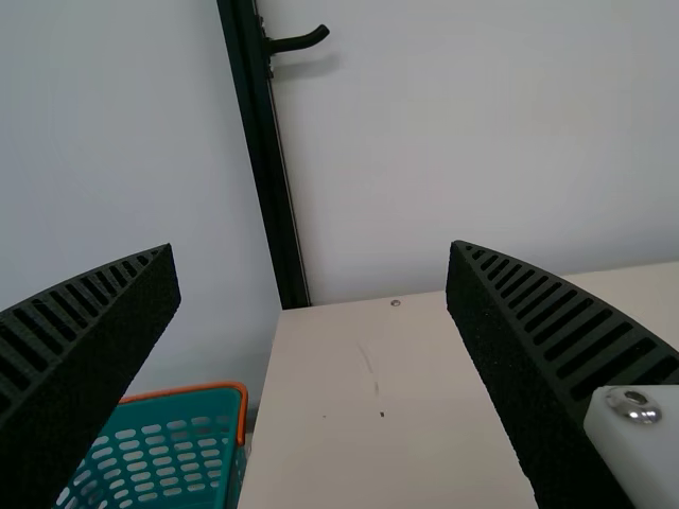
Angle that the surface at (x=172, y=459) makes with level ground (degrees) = 82°
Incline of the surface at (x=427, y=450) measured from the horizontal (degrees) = 0°
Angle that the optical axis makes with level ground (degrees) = 24°
